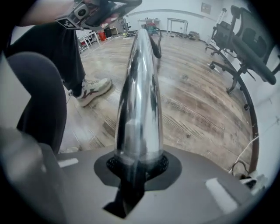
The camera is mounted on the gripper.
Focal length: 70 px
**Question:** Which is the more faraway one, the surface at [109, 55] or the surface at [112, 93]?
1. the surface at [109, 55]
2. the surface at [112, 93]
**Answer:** 1.

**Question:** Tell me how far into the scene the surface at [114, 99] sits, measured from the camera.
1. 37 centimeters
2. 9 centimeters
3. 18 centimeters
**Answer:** 1.

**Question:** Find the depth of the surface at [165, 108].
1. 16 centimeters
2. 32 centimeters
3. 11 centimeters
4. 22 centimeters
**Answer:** 2.

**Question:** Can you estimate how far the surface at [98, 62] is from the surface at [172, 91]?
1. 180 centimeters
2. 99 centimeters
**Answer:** 2.

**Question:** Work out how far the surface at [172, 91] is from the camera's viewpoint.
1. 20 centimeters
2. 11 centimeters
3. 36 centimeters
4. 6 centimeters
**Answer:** 3.

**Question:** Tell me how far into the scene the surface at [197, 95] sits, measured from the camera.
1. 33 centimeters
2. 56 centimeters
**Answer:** 1.

